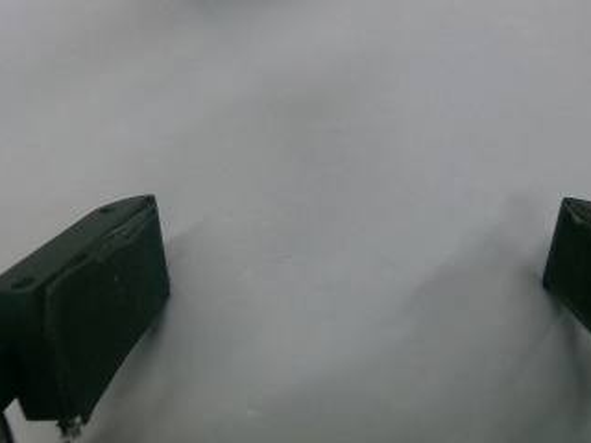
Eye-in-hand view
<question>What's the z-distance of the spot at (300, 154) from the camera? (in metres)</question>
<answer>approx. 0.113 m</answer>
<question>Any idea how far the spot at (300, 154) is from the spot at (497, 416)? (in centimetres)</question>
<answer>approx. 8.0 cm</answer>
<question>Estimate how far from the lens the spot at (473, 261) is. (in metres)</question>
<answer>approx. 0.097 m</answer>
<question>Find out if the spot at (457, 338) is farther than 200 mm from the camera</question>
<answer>no</answer>
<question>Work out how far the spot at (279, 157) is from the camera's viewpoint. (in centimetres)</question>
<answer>approx. 11.2 cm</answer>
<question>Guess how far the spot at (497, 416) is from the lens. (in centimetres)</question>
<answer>approx. 8.4 cm</answer>
